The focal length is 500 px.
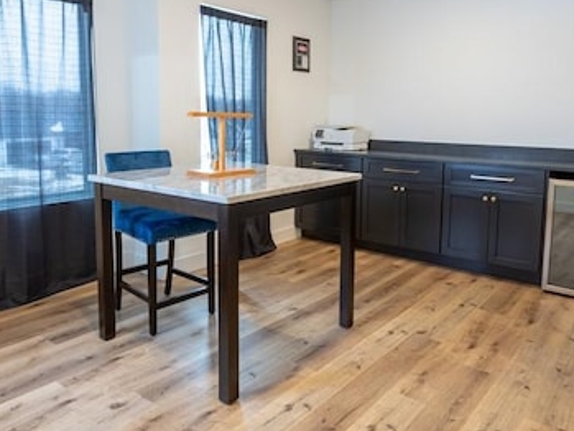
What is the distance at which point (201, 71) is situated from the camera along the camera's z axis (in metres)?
3.70

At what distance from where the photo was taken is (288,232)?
4.73m

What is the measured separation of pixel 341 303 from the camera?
2.84 meters

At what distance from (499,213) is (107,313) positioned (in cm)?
265

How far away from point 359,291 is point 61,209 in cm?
203

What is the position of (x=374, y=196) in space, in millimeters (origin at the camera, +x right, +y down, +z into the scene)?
(748, -168, 4181)

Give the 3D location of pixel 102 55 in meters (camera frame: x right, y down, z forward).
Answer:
(-1.28, -1.12, 3.46)

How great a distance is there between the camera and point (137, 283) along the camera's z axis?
3.57 m

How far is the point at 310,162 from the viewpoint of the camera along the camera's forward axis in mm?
4562

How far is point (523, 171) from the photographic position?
11.0 ft

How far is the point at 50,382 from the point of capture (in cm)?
234

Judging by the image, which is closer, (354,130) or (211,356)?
(211,356)

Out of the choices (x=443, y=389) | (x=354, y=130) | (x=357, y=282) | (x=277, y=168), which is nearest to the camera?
(x=443, y=389)

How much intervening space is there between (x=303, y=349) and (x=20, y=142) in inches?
82.5

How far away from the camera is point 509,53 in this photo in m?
3.84

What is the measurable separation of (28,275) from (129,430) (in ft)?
5.39

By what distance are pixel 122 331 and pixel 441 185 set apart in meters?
2.44

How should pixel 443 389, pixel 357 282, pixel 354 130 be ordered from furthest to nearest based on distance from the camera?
1. pixel 354 130
2. pixel 357 282
3. pixel 443 389

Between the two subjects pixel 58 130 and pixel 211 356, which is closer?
pixel 211 356

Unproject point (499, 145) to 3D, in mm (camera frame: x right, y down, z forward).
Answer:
(1778, -587, 4006)

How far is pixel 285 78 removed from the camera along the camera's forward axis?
14.7ft

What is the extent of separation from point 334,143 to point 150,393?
287 cm

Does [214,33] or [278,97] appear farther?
[278,97]
